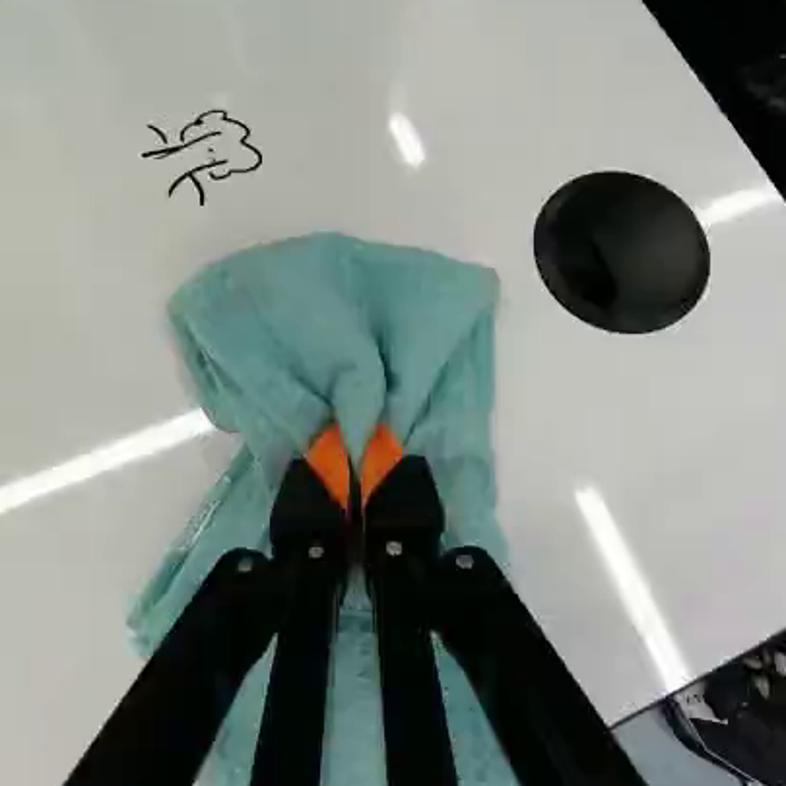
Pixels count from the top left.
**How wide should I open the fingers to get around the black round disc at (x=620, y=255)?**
I'd say 0.091 m.

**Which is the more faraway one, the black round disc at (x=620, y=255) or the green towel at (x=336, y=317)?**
The black round disc is further.

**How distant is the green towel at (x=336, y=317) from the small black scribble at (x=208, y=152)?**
Around 0.134 m.

